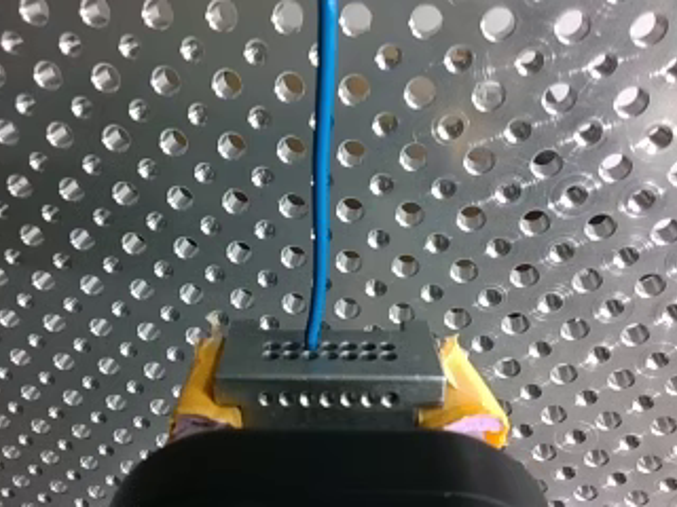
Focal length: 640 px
Taking depth into account, the surface at (403, 151) and the surface at (502, 243) are 1.9 inches apart.
Taking depth into account, the surface at (675, 313) and the surface at (405, 313) are 3.6 inches apart.
Taking depth into account, the surface at (104, 176) and the surface at (529, 332) are 6.3 inches apart.
